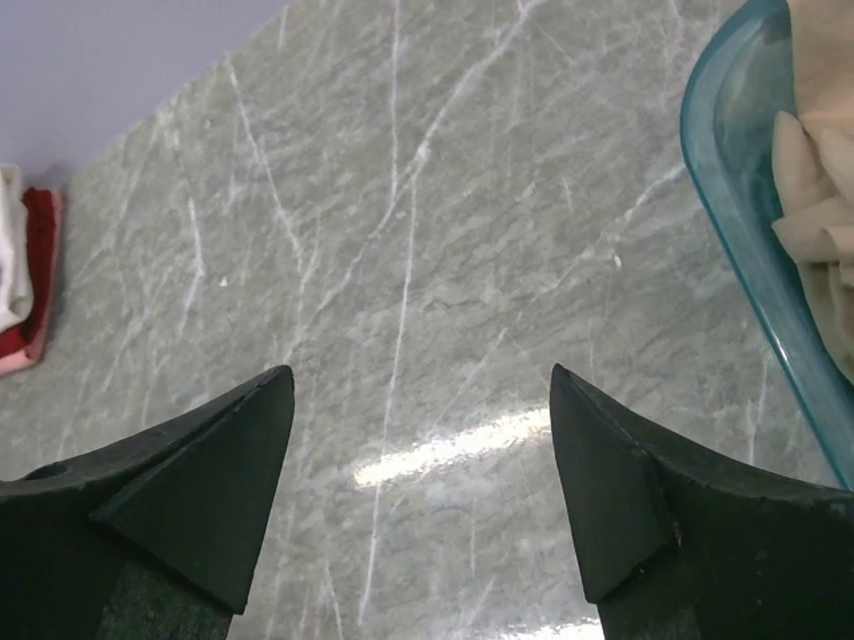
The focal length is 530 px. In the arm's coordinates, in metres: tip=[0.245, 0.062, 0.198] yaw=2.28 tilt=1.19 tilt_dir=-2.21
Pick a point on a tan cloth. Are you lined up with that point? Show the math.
Tan cloth: pixel (814, 147)
Spot straight below the gripper: (588, 420)
Gap right in the picture: about 0.133 m
Gap up in the picture: about 0.139 m
Picture right, in the arm's axes = (cos(yaw), sin(yaw)) = (cos(2.28), sin(2.28)) = (-0.651, 0.759)
Picture up, in the arm's axes = (-sin(yaw), cos(yaw)) = (-0.759, -0.651)
Move = gap right * picture right + gap up * picture up = 0.133 * (-0.651, 0.759) + 0.139 * (-0.759, -0.651) = (-0.192, 0.010) m
Goal = tip + move = (0.245, 0.062) + (-0.192, 0.010) = (0.053, 0.072) m
Length of the move = sqrt((-0.192)^2 + 0.010^2) = 0.192 m
Lined up (within 0.02 m)? 0.192 >= 0.02, so no
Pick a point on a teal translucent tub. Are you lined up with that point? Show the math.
Teal translucent tub: pixel (739, 86)
Spot straight below the gripper: (588, 420)
Gap right in the picture: about 0.099 m
Gap up in the picture: about 0.154 m
Picture right, in the arm's axes = (cos(yaw), sin(yaw)) = (cos(2.28), sin(2.28)) = (-0.651, 0.759)
Picture up, in the arm's axes = (-sin(yaw), cos(yaw)) = (-0.759, -0.651)
Move = gap right * picture right + gap up * picture up = 0.099 * (-0.651, 0.759) + 0.154 * (-0.759, -0.651) = (-0.181, -0.025) m
Goal = tip + move = (0.245, 0.062) + (-0.181, -0.025) = (0.064, 0.037) m
Length of the move = sqrt((-0.181)^2 + (-0.025)^2) = 0.183 m
Lined up (within 0.02 m)? 0.183 >= 0.02, so no
